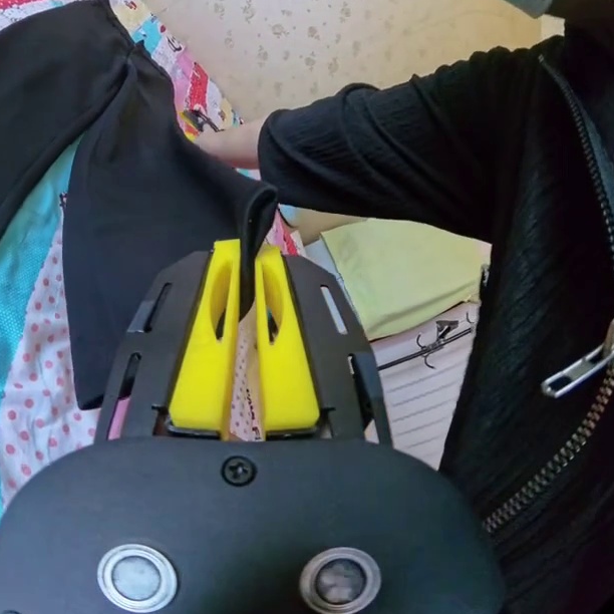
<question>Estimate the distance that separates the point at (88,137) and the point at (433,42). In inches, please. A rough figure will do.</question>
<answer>~72in</answer>
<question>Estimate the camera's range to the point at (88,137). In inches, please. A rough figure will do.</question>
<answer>Roughly 12in.</answer>
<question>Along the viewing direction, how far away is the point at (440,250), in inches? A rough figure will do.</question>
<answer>Somewhere near 82in.</answer>
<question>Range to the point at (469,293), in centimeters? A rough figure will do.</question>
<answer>201cm.</answer>
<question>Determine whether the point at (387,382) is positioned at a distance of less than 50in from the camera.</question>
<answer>no</answer>
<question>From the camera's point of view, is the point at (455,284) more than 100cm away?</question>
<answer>yes</answer>
